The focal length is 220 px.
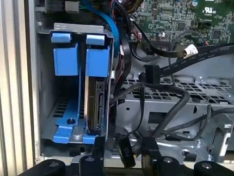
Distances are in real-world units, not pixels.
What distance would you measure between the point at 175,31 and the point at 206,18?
0.161ft

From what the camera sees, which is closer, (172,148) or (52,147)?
(52,147)

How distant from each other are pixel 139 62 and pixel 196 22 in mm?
105

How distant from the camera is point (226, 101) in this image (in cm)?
30.0

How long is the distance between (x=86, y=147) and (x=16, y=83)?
0.205 metres

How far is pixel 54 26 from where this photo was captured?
20.1 centimetres

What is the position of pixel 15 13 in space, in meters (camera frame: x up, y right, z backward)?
(0.115, -0.157, -0.319)

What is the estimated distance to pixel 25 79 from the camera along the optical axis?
1.174 feet

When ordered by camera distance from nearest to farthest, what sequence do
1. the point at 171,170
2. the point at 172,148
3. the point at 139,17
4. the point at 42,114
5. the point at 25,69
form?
the point at 171,170 → the point at 42,114 → the point at 172,148 → the point at 139,17 → the point at 25,69

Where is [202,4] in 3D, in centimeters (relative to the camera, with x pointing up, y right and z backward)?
(12.3, 12.5, -31.5)

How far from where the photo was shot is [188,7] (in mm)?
316

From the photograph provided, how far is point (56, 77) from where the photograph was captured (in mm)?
291

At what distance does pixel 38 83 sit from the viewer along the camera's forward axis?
7.75 inches

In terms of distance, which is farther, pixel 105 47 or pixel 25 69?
pixel 25 69

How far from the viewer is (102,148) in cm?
13.3

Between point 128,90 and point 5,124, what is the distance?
9.98 inches

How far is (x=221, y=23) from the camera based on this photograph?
1.074 ft
